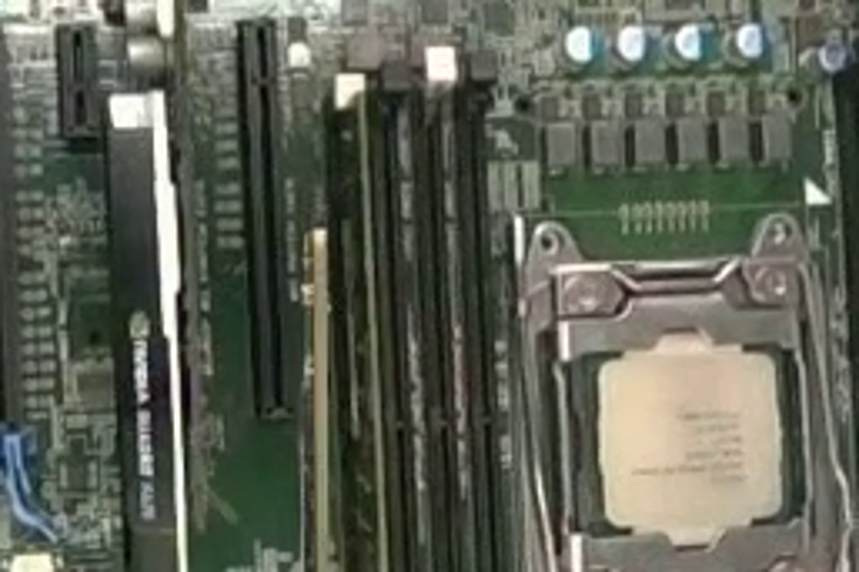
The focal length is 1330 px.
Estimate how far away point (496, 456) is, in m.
0.306
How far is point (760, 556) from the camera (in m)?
0.307
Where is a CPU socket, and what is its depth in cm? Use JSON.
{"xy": [673, 436], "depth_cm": 30.5}
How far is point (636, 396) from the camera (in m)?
0.305
